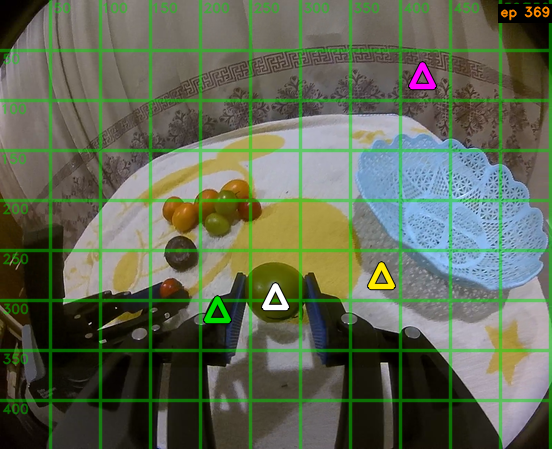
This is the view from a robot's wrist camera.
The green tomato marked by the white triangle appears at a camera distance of 0.108 m.
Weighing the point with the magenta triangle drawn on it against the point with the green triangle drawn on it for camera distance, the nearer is the point with the green triangle drawn on it.
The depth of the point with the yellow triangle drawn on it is 0.165 m.
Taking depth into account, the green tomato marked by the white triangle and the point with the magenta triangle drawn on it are 0.627 m apart.
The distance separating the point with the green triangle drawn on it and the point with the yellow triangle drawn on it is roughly 0.142 m.
